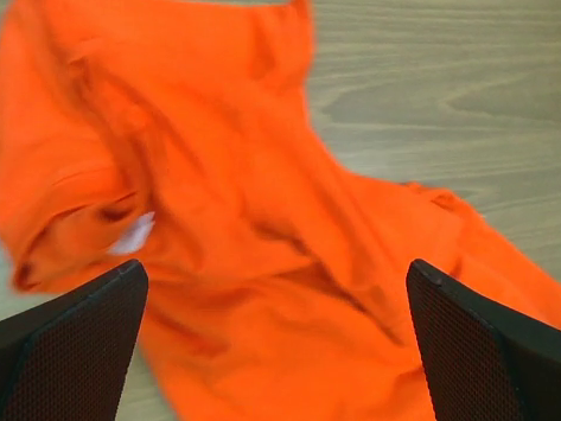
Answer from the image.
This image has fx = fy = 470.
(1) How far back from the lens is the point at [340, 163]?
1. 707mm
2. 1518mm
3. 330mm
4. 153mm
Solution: 3.
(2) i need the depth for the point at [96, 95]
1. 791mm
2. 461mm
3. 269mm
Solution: 3.
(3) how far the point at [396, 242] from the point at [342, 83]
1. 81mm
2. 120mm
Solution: 2.
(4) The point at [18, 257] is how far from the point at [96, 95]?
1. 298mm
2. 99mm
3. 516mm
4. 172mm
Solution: 2.
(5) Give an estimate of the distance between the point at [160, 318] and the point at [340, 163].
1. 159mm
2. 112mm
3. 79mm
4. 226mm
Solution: 1.
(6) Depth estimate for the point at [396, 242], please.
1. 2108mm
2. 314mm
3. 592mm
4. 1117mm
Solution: 2.
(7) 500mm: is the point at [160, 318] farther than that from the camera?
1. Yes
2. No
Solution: 2.
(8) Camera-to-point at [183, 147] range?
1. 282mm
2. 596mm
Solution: 1.
